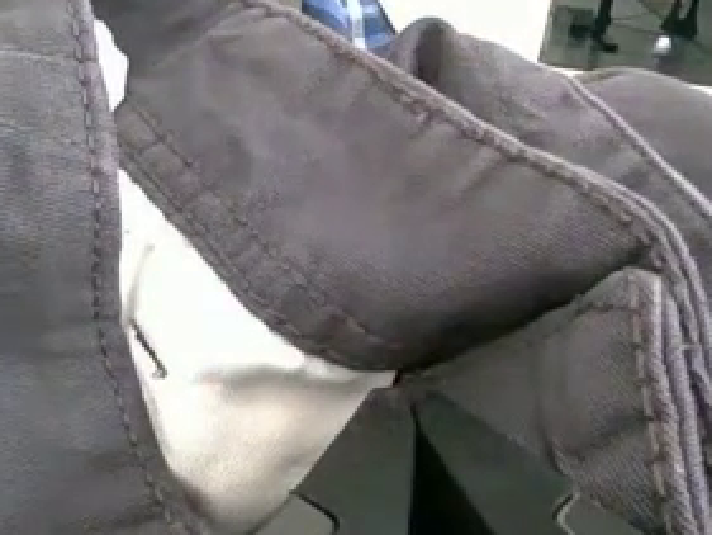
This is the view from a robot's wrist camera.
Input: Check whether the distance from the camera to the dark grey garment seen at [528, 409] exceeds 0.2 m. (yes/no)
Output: no
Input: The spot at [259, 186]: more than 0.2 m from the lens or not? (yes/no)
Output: no
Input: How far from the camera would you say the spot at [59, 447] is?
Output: about 0.099 m
